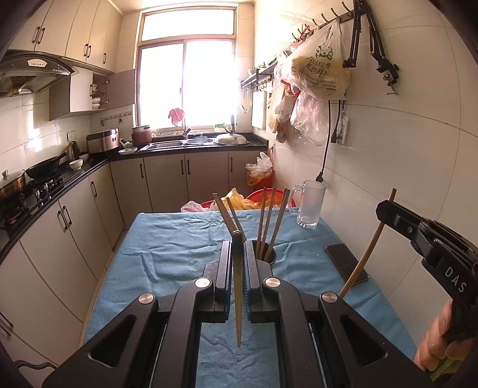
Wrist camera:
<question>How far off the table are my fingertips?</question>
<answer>0.269 m.</answer>
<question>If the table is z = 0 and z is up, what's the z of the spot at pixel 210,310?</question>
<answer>0.285 m.</answer>
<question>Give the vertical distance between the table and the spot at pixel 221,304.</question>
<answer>0.284 m.</answer>
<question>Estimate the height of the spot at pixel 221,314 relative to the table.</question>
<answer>0.283 m.</answer>
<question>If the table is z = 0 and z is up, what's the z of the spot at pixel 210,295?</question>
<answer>0.284 m.</answer>
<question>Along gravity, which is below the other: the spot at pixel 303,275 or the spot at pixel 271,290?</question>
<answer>The spot at pixel 303,275.</answer>
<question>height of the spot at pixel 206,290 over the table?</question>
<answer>0.287 m.</answer>
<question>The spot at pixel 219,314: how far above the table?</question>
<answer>0.283 m.</answer>
